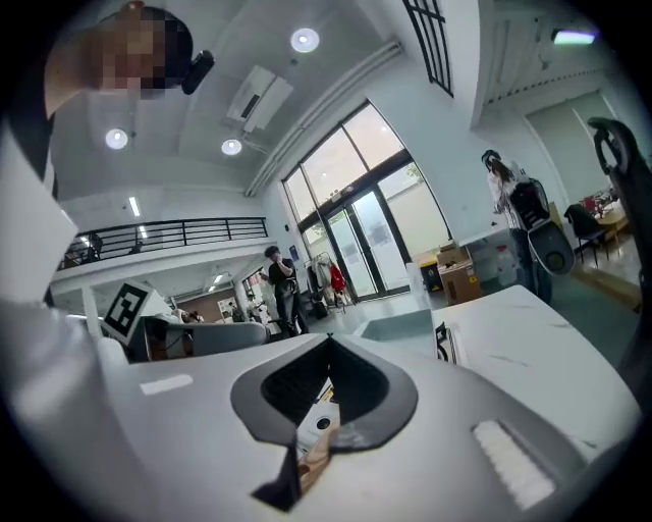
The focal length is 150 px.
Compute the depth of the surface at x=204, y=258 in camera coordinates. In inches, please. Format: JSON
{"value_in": 140.7}
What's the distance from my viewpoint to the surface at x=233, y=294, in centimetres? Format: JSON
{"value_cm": 614.0}
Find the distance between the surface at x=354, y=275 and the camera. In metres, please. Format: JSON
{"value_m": 3.996}
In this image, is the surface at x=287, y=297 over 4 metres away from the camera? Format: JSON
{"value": false}
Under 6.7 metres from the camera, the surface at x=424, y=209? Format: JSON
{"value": true}
